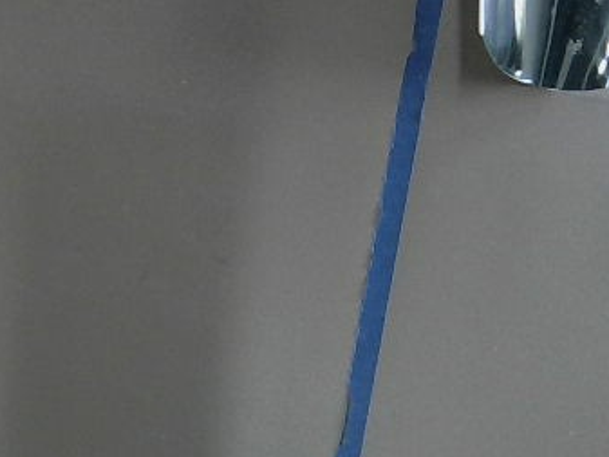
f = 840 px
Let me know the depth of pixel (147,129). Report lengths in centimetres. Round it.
33
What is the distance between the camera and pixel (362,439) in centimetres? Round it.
34
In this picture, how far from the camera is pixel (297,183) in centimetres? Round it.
33
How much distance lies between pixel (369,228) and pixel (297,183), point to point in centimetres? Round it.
3
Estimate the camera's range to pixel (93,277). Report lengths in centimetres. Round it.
34
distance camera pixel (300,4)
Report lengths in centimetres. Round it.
32
